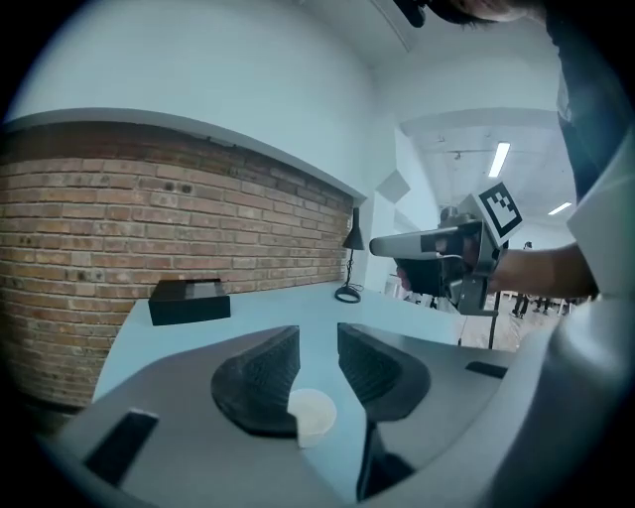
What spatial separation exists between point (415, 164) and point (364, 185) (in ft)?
5.344

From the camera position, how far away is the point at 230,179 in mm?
569

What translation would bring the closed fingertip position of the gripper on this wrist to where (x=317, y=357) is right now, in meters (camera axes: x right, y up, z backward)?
(-0.010, -0.221, -0.228)

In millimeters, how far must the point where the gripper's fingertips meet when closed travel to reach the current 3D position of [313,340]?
366

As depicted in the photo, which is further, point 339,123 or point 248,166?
point 339,123

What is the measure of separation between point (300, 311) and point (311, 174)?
71.1 centimetres

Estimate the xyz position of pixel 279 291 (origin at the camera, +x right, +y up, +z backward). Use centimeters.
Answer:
(-20.8, -21.3, -76.6)

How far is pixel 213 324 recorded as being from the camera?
0.384 metres

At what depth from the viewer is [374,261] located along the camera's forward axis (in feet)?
3.656

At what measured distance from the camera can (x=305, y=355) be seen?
0.341 meters

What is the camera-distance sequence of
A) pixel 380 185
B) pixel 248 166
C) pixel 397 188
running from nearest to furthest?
pixel 248 166
pixel 380 185
pixel 397 188

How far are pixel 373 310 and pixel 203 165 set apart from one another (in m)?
0.987

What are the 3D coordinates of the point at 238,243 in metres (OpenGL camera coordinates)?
(-0.364, 0.034, -0.636)

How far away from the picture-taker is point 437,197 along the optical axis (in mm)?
3518

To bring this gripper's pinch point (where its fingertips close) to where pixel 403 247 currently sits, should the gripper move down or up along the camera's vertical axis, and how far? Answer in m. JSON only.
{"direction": "up", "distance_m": 0.058}

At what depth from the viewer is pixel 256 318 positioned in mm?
475

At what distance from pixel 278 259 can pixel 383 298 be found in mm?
649

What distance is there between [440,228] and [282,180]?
77.0 cm

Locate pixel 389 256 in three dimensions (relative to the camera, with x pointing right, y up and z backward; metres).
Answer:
(0.087, -0.007, -0.175)

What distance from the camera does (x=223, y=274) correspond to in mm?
601

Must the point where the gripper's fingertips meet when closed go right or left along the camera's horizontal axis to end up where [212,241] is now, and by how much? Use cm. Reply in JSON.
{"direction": "left", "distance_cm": 45.4}

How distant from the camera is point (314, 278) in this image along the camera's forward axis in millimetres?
985

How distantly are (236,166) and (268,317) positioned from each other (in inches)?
25.85

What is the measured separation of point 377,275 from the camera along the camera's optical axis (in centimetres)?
117.8

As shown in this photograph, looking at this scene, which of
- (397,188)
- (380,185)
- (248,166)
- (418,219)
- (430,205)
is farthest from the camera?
(430,205)

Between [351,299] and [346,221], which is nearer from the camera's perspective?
[351,299]
